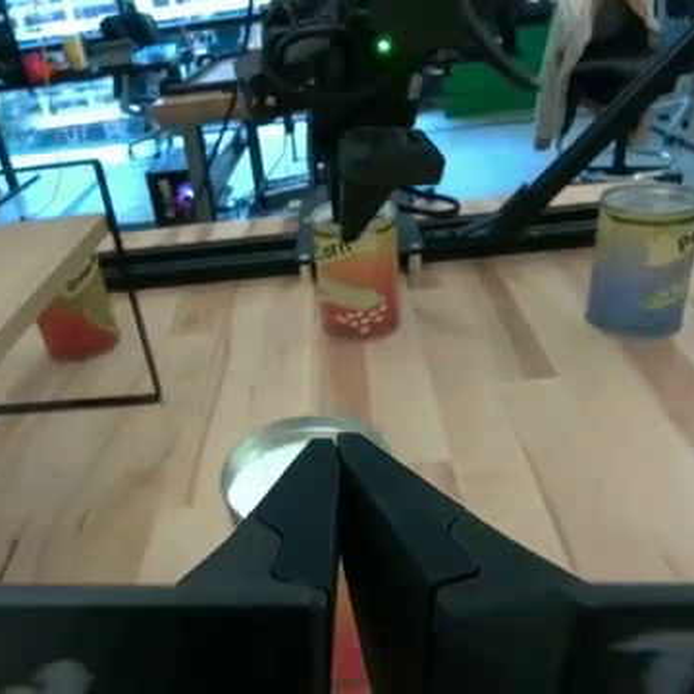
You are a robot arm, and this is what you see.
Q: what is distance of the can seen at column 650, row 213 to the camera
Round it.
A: Approx. 16 inches
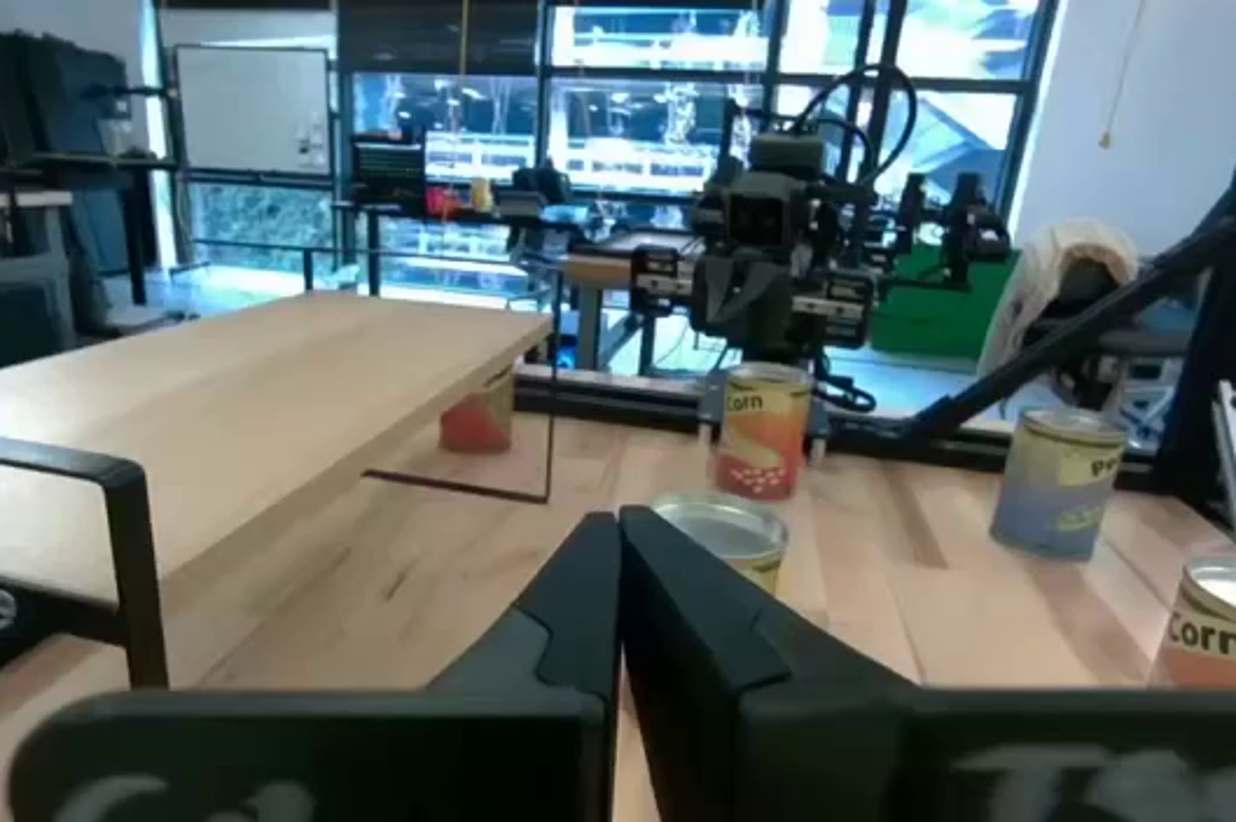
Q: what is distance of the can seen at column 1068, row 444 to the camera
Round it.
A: Approx. 20 inches
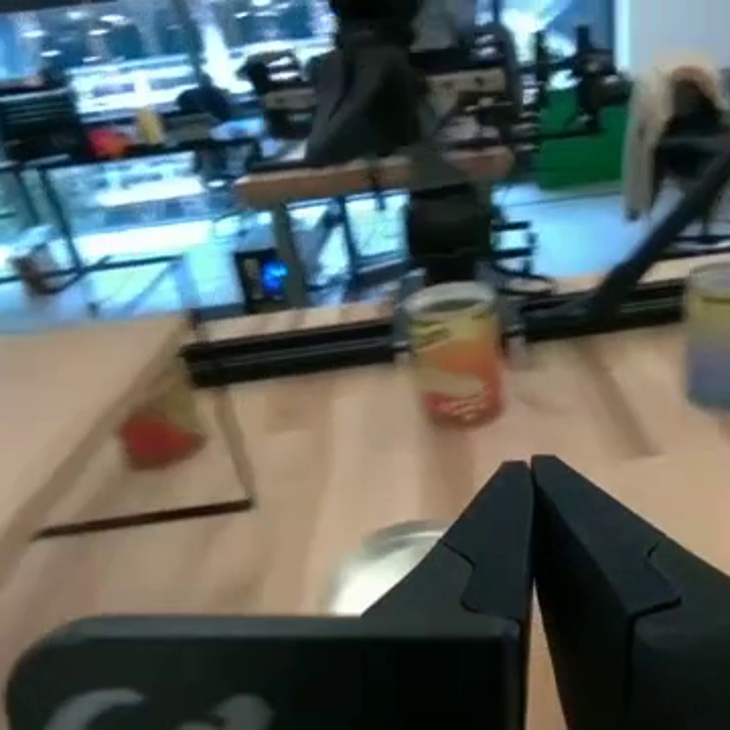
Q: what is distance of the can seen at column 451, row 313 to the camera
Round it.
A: Approx. 19 inches
